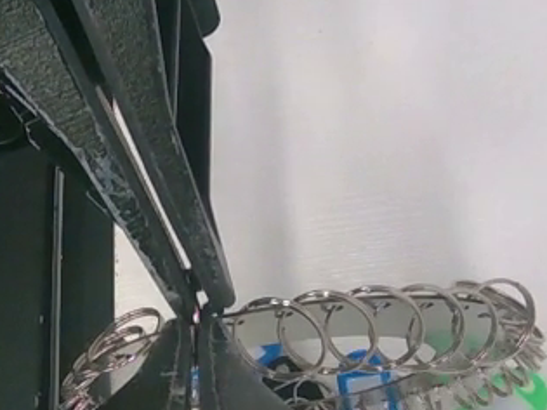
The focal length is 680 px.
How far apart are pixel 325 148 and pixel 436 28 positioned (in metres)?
0.083

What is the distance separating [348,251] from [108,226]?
123 millimetres

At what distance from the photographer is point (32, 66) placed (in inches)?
4.97

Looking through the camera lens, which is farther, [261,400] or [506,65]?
[506,65]

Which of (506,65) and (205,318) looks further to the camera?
(506,65)

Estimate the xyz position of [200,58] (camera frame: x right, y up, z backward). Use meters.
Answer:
(-0.020, 0.039, -0.181)

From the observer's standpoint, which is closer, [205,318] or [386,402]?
[205,318]

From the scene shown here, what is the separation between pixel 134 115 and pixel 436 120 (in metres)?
0.227

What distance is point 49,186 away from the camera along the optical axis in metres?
0.354

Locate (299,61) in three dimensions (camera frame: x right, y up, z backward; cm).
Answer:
(1.3, 7.4, -36.1)

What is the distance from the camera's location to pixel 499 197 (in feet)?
1.022

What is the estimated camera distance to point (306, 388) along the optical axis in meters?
0.275

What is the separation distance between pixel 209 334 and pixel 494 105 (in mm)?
241

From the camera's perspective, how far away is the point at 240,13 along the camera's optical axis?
0.381 meters

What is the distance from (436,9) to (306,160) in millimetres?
103

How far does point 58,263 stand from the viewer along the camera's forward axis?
0.339 meters

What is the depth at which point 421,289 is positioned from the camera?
296 millimetres

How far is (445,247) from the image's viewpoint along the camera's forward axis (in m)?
0.306

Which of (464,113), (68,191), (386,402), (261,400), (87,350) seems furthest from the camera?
(68,191)

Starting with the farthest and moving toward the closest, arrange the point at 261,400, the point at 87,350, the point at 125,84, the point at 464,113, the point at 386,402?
the point at 464,113 → the point at 87,350 → the point at 386,402 → the point at 125,84 → the point at 261,400

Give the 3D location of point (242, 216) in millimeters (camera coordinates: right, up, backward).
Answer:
(-16, -6, -329)

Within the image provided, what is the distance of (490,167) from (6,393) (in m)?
0.249

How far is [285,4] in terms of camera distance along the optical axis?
1.242ft
